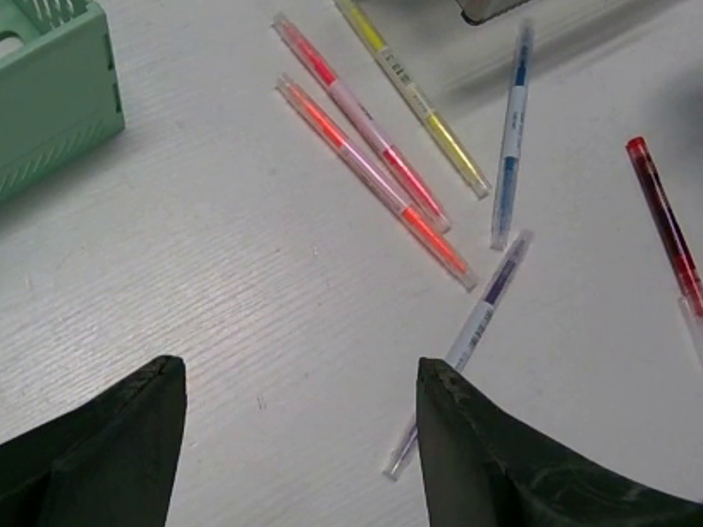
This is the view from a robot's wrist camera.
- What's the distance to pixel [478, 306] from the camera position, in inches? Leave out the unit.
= 14.1
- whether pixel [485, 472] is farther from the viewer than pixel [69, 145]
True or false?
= false
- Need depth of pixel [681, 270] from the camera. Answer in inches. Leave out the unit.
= 15.5
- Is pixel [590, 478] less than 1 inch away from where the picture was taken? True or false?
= false
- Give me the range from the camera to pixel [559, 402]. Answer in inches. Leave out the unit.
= 13.9
